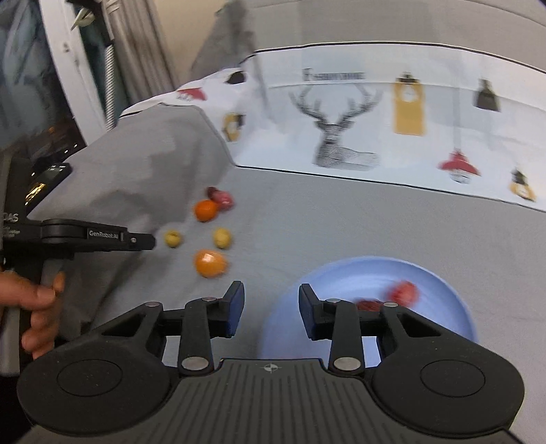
<question>What's the 3D distance the spot at column 225, row 256 to the spot at column 115, row 100 in centimeters?</question>
<answer>64.0 centimetres</answer>
<question>Which has the lower depth value, the spot at column 257, row 422 or the spot at column 115, row 100?</question>
<answer>the spot at column 257, row 422</answer>
<question>please estimate depth for the spot at column 226, row 33
In centimeters, please.</question>
<answer>57.2 centimetres</answer>
<question>Checking: how far is the spot at column 340, row 34 from the spot at column 458, row 121 in centimeters?</question>
<answer>29.1 centimetres</answer>
<question>What's the camera depth reading for the spot at column 458, row 121 in centimeters?</question>
<answer>36.3 centimetres</answer>
<question>What distance is the spot at column 358, row 85 from the camera at in centimeters?</question>
<answer>44.9 centimetres</answer>
<question>I'm checking: the spot at column 340, row 34 further than 70 centimetres from the camera?</question>
<answer>nope</answer>
